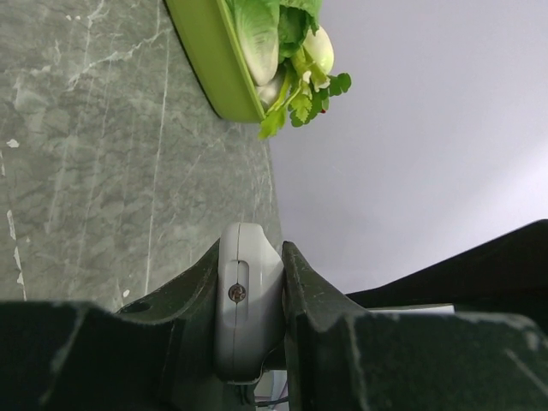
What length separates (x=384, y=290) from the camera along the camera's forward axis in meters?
0.16

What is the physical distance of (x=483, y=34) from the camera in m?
0.66

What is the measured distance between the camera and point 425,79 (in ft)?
2.29

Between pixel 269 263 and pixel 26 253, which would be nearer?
pixel 269 263

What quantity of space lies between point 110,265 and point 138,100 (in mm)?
164

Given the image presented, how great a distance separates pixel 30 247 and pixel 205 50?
11.98 inches

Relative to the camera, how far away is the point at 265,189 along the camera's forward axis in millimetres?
701

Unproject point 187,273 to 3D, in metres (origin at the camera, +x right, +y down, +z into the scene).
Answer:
(-0.026, 0.020, 0.101)

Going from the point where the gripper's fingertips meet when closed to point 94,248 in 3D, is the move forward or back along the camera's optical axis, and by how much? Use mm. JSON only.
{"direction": "forward", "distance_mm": 111}

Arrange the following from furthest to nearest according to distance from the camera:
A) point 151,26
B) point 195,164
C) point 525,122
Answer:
point 525,122, point 195,164, point 151,26

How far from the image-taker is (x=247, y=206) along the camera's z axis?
0.59 meters

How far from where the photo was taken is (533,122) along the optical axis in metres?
0.65

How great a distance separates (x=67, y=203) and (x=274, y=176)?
588 mm

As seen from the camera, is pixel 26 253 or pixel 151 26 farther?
pixel 151 26

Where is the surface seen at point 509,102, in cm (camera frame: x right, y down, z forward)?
(47.2, -21.0, 66.0)

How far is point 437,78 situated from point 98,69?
658 mm

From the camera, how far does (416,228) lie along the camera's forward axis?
2.403 ft

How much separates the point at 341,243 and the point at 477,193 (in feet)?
1.00

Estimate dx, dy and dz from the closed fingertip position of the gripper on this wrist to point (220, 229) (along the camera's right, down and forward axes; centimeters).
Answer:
(-6.8, 1.3, 32.7)

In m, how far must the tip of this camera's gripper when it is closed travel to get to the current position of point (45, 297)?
0.16

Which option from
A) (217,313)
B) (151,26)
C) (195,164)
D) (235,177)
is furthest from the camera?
(235,177)

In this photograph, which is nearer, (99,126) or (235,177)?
(99,126)

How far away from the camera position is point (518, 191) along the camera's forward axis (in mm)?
674

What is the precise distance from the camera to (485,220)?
695 mm

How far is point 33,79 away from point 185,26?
0.733 ft

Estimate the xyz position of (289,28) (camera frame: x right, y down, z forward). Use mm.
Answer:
(23, -239, 445)

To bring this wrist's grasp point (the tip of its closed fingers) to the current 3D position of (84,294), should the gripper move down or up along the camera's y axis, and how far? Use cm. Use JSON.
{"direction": "down", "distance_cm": 4.6}
